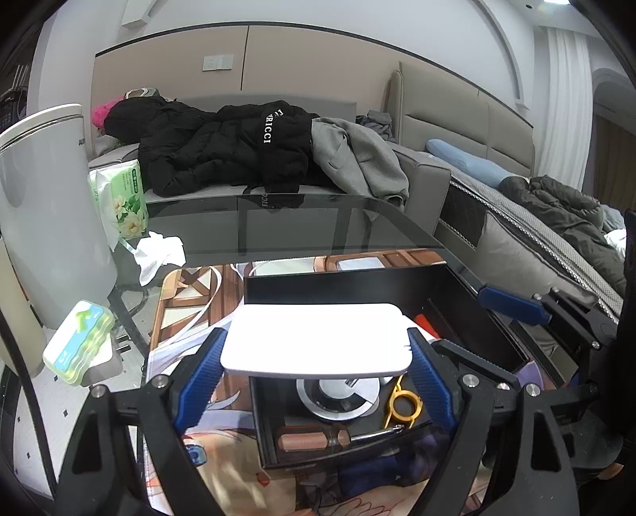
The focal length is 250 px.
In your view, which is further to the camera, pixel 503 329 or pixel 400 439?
pixel 503 329

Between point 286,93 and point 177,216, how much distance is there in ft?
3.54

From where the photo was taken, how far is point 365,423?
144mm

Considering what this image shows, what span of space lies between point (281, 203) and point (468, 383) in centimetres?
46.0

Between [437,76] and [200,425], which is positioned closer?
[200,425]

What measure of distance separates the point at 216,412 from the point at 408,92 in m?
1.62

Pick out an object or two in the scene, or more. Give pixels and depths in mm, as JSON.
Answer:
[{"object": "wooden-handled screwdriver", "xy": [314, 439], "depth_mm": 114}, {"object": "flat white rounded slab", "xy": [318, 339], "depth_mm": 102}, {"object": "printed mat", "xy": [191, 294], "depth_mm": 234}, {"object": "black tray", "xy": [342, 278], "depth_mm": 175}]

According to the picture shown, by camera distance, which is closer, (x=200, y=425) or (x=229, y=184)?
(x=200, y=425)

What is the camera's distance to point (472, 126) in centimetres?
129.7

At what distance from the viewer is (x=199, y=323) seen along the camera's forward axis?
0.21 m

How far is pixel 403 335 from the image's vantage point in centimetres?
10.3

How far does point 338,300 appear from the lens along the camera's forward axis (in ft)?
0.61

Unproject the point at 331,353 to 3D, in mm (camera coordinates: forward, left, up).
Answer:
(97, -6, -37)

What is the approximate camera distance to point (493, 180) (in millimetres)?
1018

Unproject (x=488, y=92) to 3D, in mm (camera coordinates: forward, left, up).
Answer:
(1238, -1410, 1409)

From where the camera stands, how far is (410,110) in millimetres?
1168

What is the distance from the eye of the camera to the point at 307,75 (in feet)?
3.54

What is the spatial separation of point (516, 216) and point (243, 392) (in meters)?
0.99
